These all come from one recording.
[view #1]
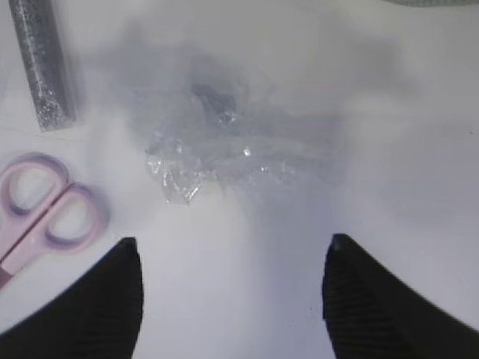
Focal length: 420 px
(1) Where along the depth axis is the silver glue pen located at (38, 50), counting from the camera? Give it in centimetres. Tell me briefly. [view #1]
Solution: 18.8 cm, roughly.
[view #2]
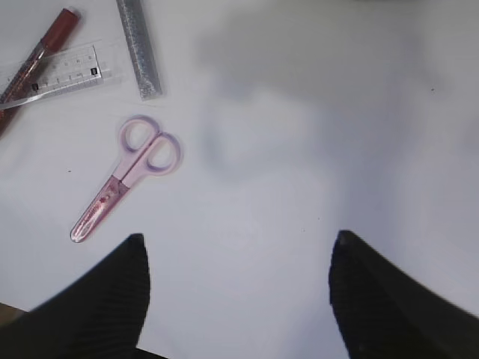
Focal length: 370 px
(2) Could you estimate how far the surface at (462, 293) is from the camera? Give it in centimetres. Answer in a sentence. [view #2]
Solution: That's 29.3 cm.
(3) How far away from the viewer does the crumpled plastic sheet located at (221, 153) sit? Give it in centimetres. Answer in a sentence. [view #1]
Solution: The camera is 21.5 cm from the crumpled plastic sheet located at (221, 153).
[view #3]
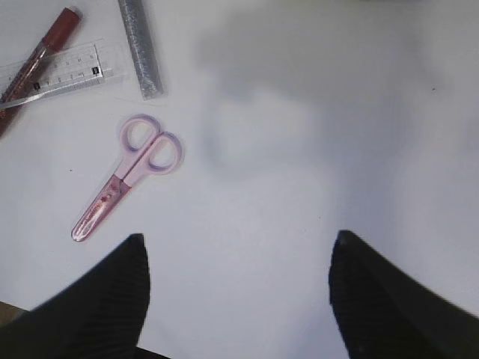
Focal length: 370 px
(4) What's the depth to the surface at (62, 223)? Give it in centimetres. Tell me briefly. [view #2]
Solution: 31.8 cm, roughly.
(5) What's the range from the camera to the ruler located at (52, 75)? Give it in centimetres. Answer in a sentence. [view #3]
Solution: That's 28.8 cm.
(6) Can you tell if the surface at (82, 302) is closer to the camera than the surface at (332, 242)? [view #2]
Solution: yes
